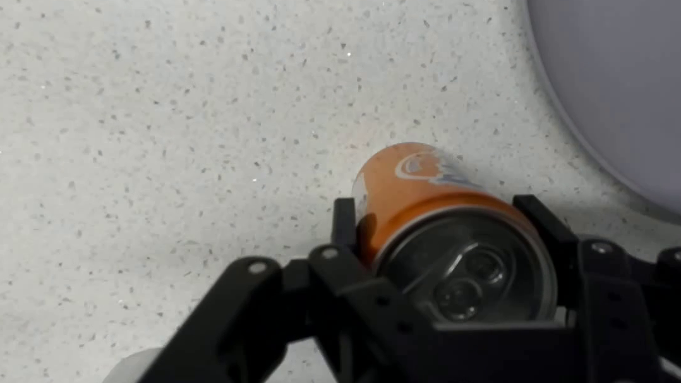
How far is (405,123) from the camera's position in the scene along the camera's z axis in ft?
0.712

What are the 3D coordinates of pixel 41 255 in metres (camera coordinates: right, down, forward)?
(-0.146, 0.031, 0.231)

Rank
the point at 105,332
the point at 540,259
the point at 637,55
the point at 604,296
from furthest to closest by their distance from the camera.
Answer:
the point at 105,332 > the point at 637,55 > the point at 540,259 > the point at 604,296

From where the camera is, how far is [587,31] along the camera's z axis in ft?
0.672

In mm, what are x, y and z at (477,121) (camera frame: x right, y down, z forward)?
(65, -33, 217)

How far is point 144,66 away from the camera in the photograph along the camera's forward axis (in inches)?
8.27

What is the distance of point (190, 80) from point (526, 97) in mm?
156

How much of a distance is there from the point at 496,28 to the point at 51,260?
240mm

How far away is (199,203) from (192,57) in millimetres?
69

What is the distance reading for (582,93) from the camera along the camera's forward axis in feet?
0.686

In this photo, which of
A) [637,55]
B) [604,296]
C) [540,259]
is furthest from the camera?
[637,55]

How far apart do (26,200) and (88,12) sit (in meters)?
0.094

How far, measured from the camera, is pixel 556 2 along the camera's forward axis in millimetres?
201

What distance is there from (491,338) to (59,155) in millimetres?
210

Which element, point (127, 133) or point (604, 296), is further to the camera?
point (127, 133)

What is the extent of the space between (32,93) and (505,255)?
213 millimetres

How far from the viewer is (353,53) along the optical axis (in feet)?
0.687

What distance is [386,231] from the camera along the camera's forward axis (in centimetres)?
13.5

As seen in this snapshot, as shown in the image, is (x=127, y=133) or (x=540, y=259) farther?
(x=127, y=133)

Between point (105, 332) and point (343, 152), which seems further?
point (105, 332)

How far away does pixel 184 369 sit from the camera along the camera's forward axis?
87mm

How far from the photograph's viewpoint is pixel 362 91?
214 millimetres

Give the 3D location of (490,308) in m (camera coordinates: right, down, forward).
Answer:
(0.045, 0.035, 0.138)
